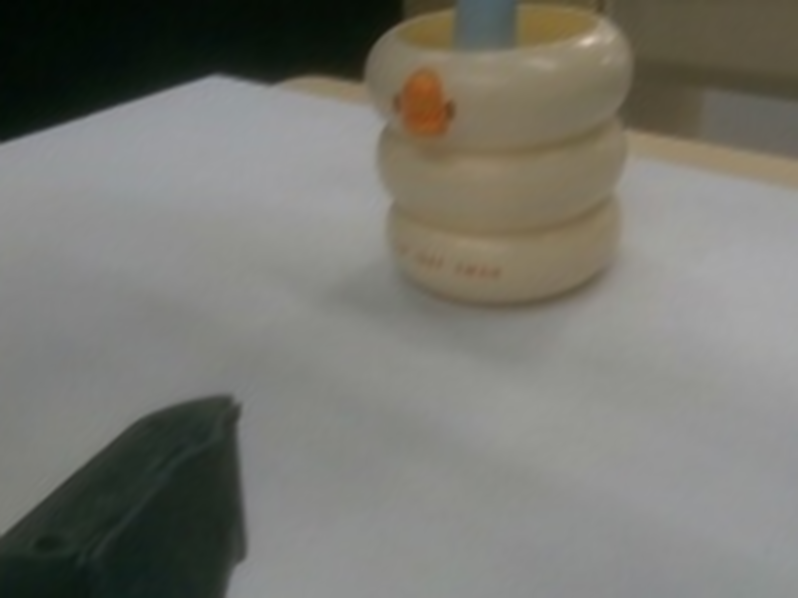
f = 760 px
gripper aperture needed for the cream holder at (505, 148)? about 97 millimeters
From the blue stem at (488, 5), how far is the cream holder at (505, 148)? about 52 millimeters
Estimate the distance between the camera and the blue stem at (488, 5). about 274 millimeters
